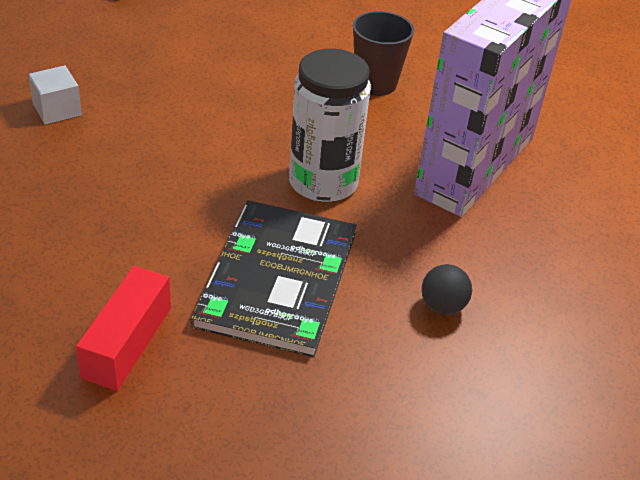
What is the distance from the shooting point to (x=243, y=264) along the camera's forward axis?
0.948m

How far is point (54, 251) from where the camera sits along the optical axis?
37.85 inches

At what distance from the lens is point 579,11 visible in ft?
4.521

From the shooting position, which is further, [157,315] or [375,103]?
[375,103]

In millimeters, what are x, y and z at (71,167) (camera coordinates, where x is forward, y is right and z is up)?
(1055, -270, 79)

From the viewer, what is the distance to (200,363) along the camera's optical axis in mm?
873

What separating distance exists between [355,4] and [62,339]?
68.7 centimetres

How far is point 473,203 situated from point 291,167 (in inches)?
7.94

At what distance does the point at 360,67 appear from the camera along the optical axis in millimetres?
965

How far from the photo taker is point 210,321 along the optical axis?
0.892 m

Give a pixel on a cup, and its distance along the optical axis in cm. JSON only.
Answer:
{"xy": [380, 53], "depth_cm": 114.1}

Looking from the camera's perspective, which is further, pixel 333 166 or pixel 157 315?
pixel 333 166

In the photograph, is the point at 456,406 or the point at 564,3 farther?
the point at 564,3

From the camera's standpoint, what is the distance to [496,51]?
90.3cm

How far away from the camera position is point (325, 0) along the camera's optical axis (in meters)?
1.350

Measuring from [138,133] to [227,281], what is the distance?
0.267 metres

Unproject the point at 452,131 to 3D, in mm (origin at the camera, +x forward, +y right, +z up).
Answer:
(982, 134, 110)

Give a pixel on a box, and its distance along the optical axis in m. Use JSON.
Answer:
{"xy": [486, 96], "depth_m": 0.934}

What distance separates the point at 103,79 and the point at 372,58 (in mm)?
327
